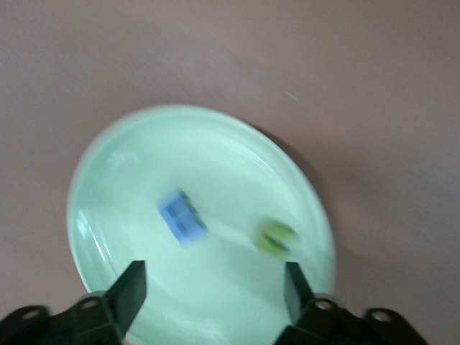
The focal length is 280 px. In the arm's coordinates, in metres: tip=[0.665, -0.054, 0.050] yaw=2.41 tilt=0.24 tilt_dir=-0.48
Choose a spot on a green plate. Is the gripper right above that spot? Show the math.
Green plate: pixel (214, 294)
Going straight down, the gripper lands at: (234, 246)
Error right in the image ≈ -0.018 m
Error up in the image ≈ -0.043 m
Image right, in the arm's axes = (cos(yaw), sin(yaw)) = (cos(2.41), sin(2.41)) = (-0.744, 0.668)
Image up, in the arm's axes = (-sin(yaw), cos(yaw)) = (-0.668, -0.744)
Move = error right × image right + error up × image up = -0.018 × (-0.744, 0.668) + (-0.043) × (-0.668, -0.744) = (0.042, 0.020) m
Target = tip + move = (0.665, -0.054) + (0.042, 0.020) = (0.707, -0.034) m
Length of the move = √(0.042² + 0.020²) = 0.047 m
Lined up (within 0.02 m)? 0.047 ≥ 0.02, so no
